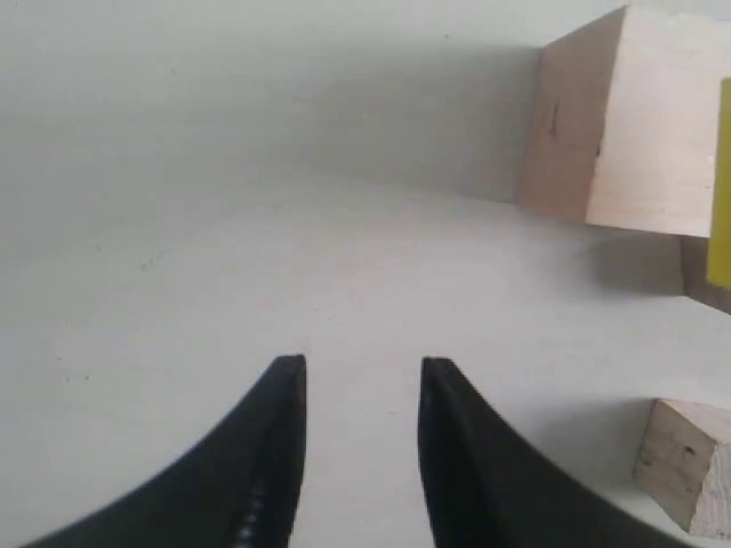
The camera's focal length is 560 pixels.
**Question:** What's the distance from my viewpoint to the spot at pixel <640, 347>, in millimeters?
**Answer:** 308 millimeters from the camera.

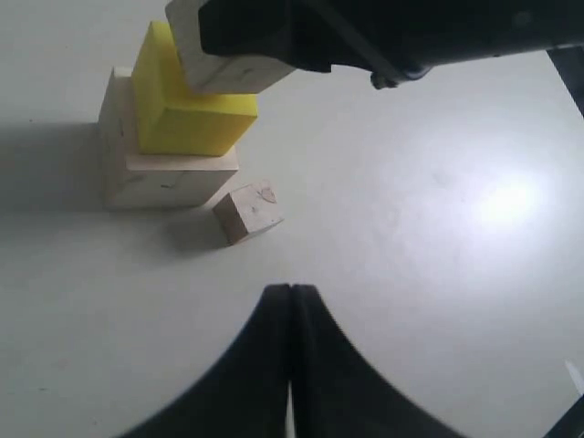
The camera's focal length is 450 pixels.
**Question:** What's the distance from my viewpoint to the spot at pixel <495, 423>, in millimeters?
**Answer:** 469 millimeters from the camera.

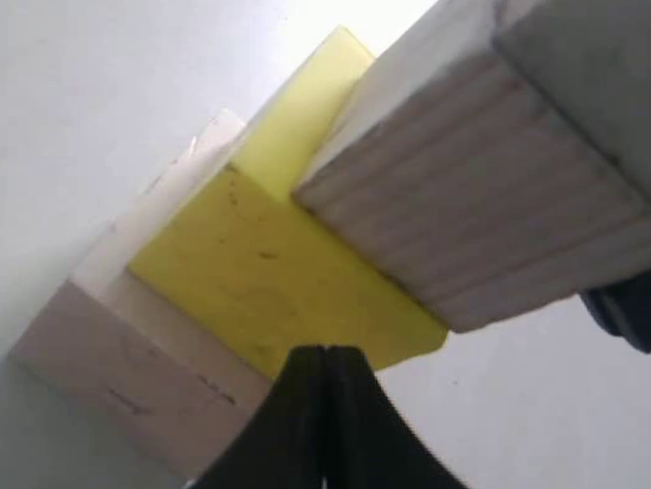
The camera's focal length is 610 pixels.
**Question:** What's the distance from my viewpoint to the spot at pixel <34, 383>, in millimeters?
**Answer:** 210 millimeters from the camera.

